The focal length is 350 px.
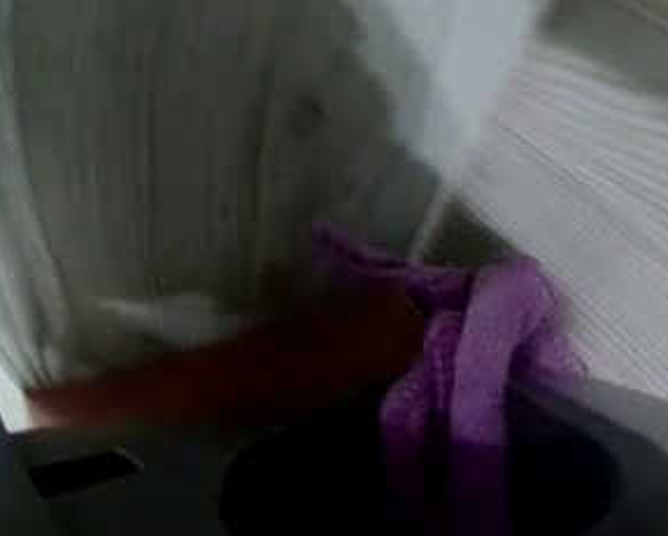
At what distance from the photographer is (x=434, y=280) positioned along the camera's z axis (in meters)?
0.108

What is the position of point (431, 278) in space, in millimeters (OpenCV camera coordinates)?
(30, 4, 109)

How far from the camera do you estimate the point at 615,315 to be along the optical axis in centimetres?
8.1

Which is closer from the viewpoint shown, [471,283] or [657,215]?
[657,215]

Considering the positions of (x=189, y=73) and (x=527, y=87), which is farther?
(x=527, y=87)

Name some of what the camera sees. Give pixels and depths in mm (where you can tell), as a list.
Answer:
- red floor (217, 369)
- purple cloth (496, 322): 92 mm

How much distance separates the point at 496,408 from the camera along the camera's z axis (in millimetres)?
82

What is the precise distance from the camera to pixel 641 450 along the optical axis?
0.156ft

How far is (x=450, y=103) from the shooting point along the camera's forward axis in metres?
0.087

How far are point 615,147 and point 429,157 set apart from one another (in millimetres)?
55

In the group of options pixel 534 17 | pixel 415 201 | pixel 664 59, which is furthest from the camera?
pixel 415 201

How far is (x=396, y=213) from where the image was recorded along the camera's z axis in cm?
11.4

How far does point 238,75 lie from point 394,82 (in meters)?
0.035

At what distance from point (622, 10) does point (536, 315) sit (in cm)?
9.4

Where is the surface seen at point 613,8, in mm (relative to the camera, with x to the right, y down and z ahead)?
(69, -68, 56)

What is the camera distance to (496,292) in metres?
0.096

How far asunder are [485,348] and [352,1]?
8.8cm

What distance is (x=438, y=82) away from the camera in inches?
3.10
